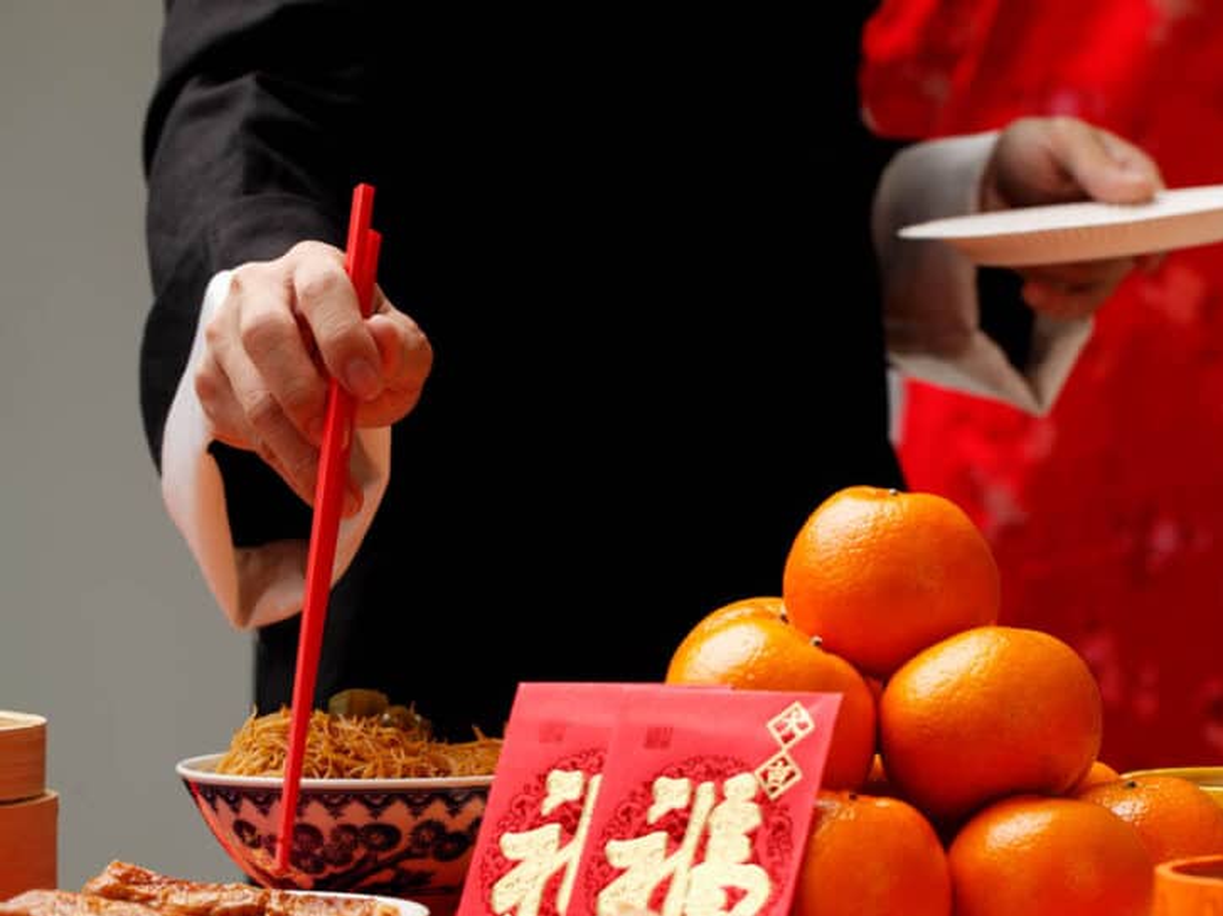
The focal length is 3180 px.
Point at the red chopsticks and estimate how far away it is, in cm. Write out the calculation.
Position in the image: (324, 526)
Opposite edges: (282, 873), (369, 186)
Span in pixels = sqrt((369 - 282)**2 + (873 - 186)**2) = 692 px
Actual span ~ 26.2 cm
Depth = focal length * actual span / span in pixels = 3180 * 26.2 / 692 = 120.4 cm
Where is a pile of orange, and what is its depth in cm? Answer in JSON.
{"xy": [950, 740], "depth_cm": 114.4}
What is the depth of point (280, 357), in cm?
123.7
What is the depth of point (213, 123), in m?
1.698
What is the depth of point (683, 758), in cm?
113.4
